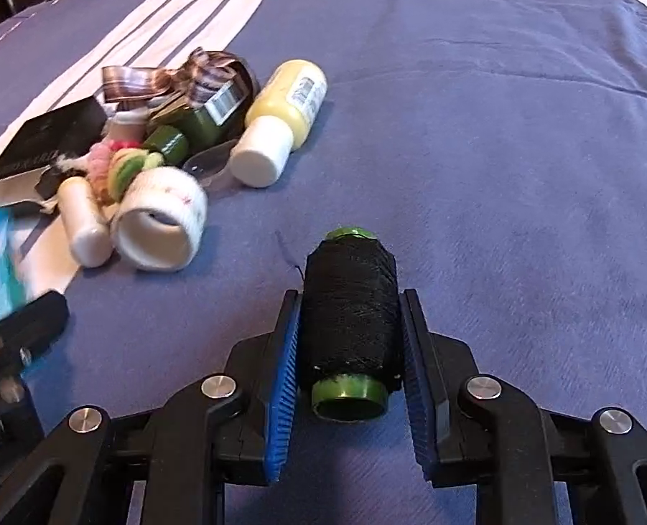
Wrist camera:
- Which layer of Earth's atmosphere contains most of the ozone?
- The stratosphere
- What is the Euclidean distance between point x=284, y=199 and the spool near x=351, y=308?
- ~0.090 meters
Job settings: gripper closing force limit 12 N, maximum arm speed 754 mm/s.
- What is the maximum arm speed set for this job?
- The maximum arm speed is 754 mm/s.
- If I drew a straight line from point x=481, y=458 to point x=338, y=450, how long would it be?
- Estimated: 0.060 meters.
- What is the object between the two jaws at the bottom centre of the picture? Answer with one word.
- Thread
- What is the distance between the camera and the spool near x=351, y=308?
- 0.112 meters, roughly.
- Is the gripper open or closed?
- Partly open, around an object
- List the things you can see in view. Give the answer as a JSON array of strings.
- ["spool of black thread", "black gripper jaws with blue pads", "yellow bottle with white cap", "white roll", "plaid ribbon bow", "dark green bottle", "small white cylindrical bottle", "black box", "blue cloth with white stripes"]
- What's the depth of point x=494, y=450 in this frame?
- About 0.063 meters from the camera.
